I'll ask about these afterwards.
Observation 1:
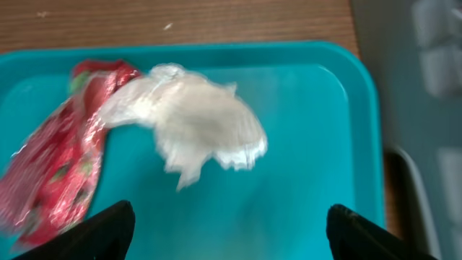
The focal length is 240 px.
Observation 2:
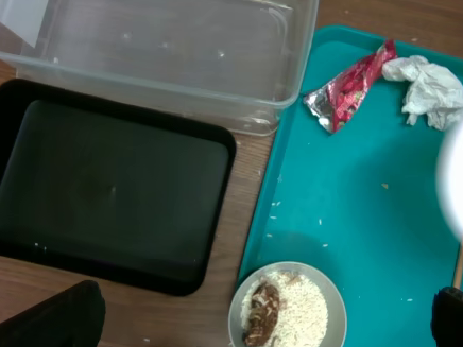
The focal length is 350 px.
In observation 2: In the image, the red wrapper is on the right.
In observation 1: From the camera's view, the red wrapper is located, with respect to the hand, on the left.
